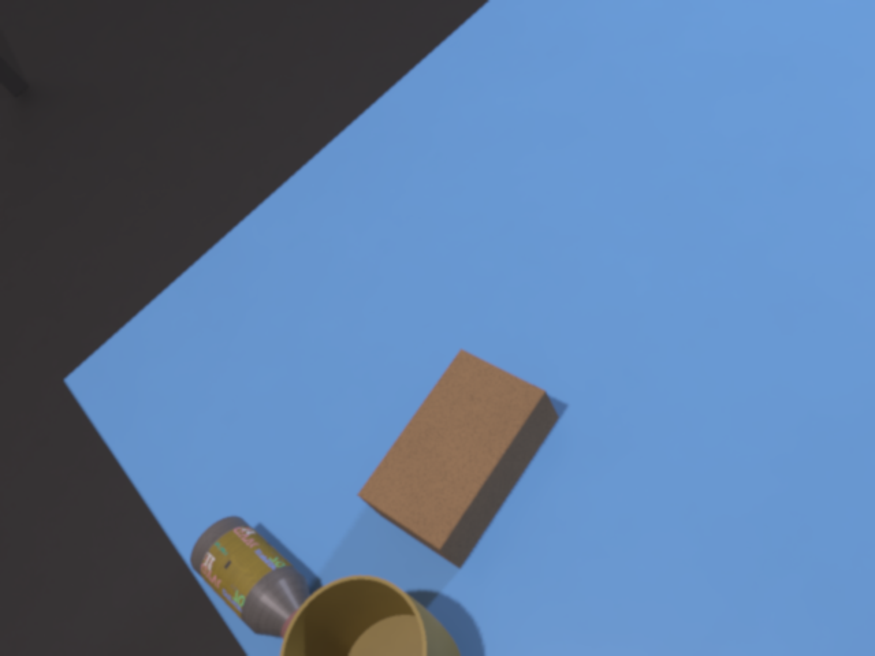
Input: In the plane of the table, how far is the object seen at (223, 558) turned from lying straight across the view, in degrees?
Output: 42
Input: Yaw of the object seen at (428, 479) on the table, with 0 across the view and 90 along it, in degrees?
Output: 53
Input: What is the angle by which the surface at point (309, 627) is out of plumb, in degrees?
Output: 0
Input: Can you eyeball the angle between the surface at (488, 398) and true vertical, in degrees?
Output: 90
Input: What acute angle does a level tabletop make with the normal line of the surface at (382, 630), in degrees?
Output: 89
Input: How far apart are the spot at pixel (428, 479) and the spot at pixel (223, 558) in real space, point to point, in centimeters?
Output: 16.6
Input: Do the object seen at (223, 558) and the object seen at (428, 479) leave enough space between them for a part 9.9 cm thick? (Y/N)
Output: N
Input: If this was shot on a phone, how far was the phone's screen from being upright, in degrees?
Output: 54
